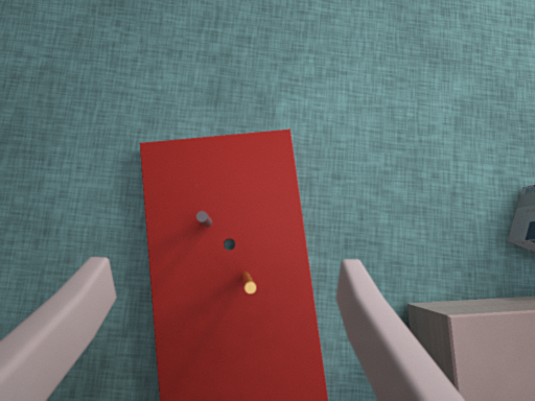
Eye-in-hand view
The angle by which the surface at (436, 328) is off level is 90°.
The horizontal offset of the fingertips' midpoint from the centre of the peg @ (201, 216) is 2.9 cm.
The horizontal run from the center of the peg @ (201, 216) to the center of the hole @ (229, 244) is 1.8 cm.
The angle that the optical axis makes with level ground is 80°.
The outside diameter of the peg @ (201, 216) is 0.5 cm.
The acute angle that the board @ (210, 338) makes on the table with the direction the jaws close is 82°.
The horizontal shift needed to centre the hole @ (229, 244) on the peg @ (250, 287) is 2.0 cm.
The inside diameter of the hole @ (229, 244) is 0.7 cm.
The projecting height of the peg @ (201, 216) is 3.4 cm.
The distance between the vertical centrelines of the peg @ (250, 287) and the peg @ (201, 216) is 3.8 cm.
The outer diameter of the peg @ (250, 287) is 0.4 cm.
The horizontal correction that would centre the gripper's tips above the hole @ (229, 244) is 1.3 cm.
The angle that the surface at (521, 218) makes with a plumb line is 0°.
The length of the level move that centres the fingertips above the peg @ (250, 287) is 1.0 cm.
